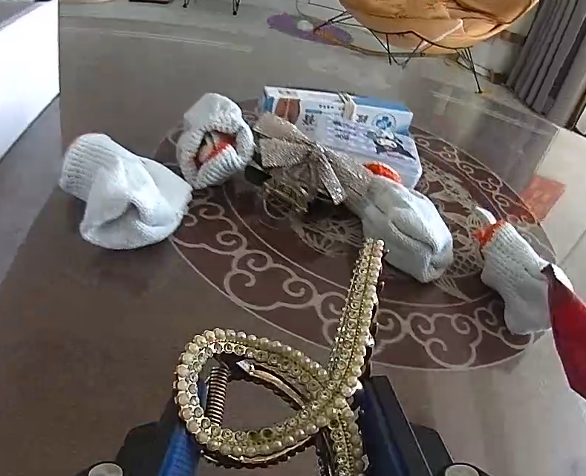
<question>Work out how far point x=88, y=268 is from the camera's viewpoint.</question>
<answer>roughly 26.4 centimetres</answer>
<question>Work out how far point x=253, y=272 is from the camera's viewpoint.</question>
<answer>roughly 29.4 centimetres</answer>
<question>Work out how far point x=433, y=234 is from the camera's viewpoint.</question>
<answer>roughly 29.5 centimetres</answer>
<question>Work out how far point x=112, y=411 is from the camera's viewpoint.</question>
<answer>roughly 20.3 centimetres</answer>
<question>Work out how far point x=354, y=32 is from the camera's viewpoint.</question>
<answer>roughly 231.4 centimetres</answer>
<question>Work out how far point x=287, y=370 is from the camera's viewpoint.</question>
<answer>roughly 11.2 centimetres</answer>
